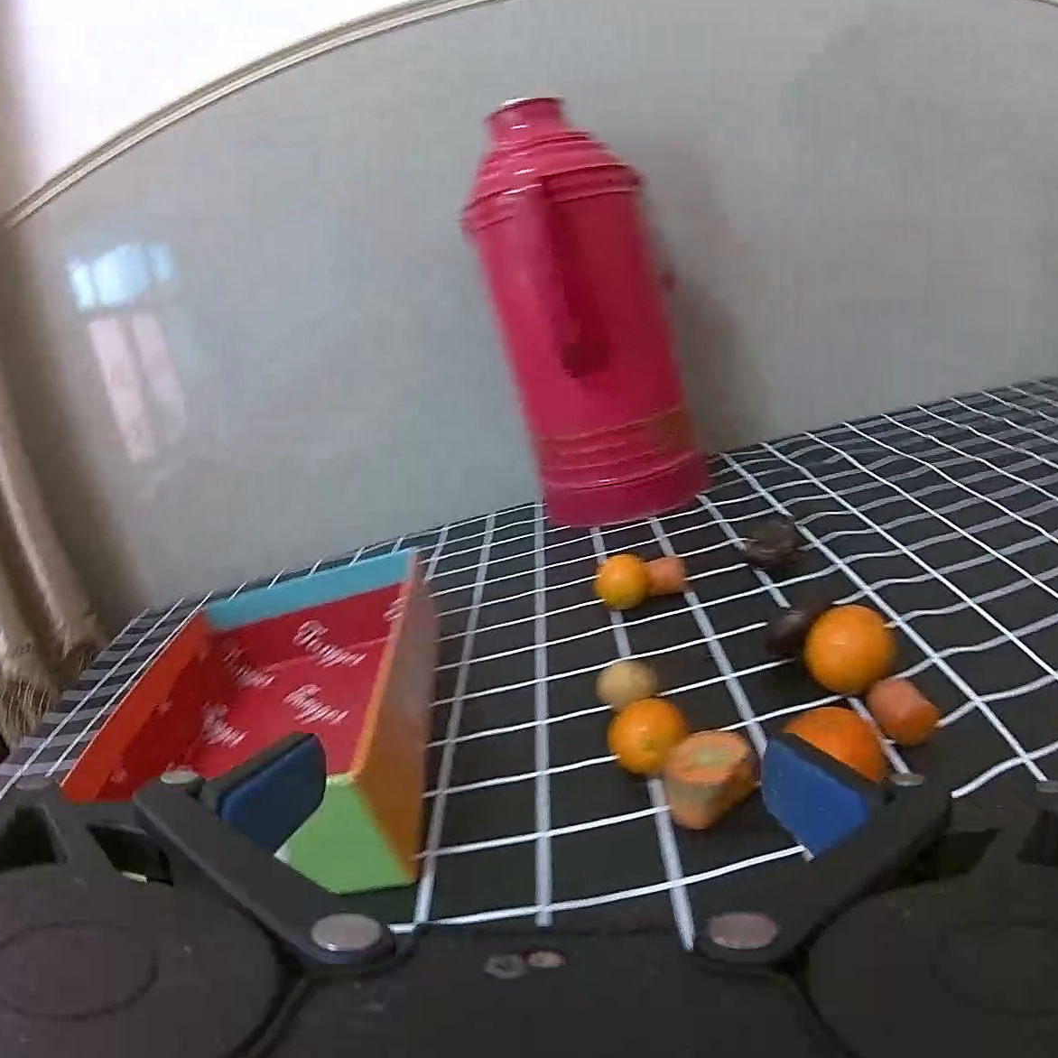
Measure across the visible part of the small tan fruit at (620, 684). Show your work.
Real size ≈ 2.8 cm
Edge pixels: (597, 694), (653, 670)
Size in pixels = √((653 − 597)² + (694 − 670)²) = 61 px
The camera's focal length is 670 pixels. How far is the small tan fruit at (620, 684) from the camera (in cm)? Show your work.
Distance from the camera = focal length × real size ÷ size in pixels = 670 × 2.8 ÷ 61 = 30.8 cm
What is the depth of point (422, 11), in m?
0.500
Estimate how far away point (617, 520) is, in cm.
55.0
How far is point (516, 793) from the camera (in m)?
0.279
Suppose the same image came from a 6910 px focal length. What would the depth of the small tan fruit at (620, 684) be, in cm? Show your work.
Distance from the camera = focal length × real size ÷ size in pixels = 6910 × 2.8 ÷ 61 = 317.2 cm
